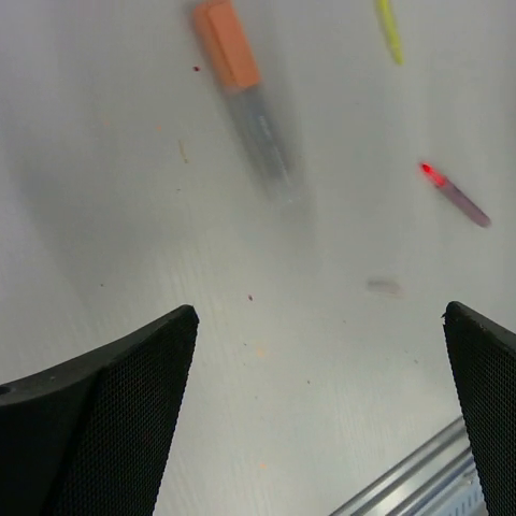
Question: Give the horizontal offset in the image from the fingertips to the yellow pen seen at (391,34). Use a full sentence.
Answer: Seen from the wrist camera, the yellow pen seen at (391,34) is offset from the fingertips by 5.2 centimetres to the right.

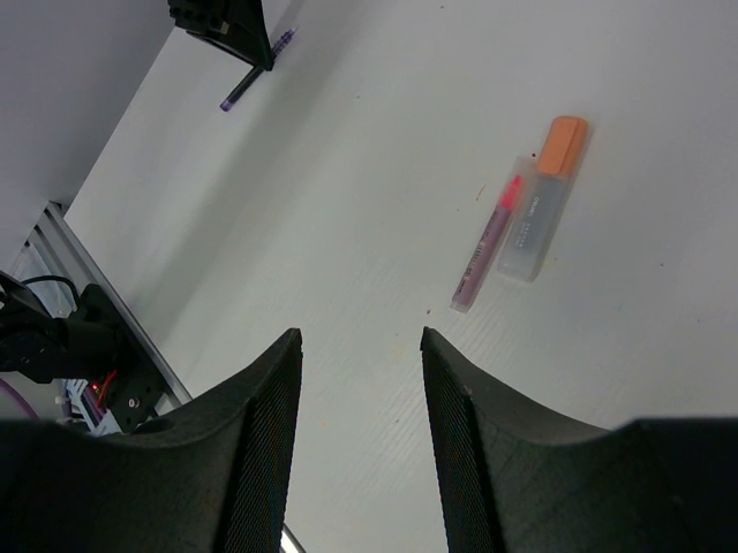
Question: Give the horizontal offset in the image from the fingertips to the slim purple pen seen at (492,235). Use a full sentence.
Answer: Seen from the wrist camera, the slim purple pen seen at (492,235) is offset from the fingertips by 9.2 centimetres to the right.

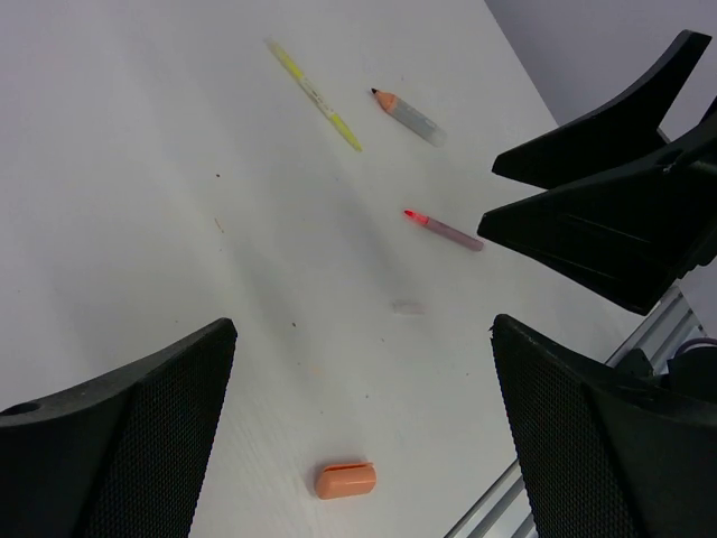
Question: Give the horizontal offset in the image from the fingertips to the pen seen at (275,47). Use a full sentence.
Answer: Seen from the wrist camera, the pen seen at (275,47) is offset from the fingertips by 8.8 centimetres to the left.

